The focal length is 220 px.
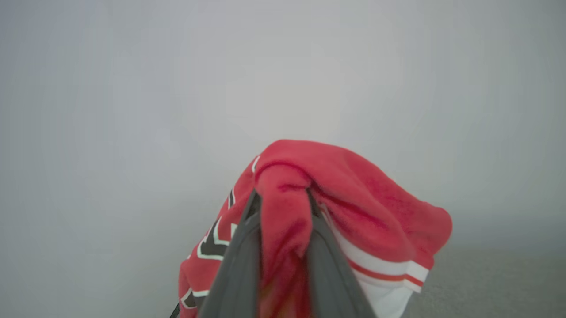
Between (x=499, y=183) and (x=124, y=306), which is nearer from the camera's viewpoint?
(x=499, y=183)

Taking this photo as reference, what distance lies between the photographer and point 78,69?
0.402 meters

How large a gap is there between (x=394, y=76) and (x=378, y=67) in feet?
0.088

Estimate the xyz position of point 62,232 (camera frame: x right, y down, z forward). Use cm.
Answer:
(-43.6, 15.5, 41.0)

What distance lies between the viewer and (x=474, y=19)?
0.252 meters

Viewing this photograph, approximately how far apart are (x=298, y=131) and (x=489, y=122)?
0.297 metres

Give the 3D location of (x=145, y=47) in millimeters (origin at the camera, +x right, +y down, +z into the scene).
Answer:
(-271, -215, 423)

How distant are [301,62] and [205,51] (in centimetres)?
19.2

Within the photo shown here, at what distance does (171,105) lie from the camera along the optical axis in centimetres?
48.0

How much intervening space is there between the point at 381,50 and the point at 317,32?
9.7 cm

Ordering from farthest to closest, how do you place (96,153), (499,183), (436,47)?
(96,153), (499,183), (436,47)

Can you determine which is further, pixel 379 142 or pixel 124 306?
pixel 124 306

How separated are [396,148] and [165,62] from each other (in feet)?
1.562

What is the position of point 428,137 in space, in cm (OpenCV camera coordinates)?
(23.8, -2.8, 34.5)

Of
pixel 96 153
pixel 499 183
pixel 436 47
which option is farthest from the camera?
pixel 96 153

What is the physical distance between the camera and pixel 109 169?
0.462 meters

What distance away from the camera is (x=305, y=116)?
40.6 cm

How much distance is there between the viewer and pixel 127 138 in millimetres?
473

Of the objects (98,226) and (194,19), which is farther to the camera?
(98,226)

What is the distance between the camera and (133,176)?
48.7cm

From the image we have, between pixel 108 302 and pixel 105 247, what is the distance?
145 mm

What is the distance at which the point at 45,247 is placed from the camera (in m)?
0.386

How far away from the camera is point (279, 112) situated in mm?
425
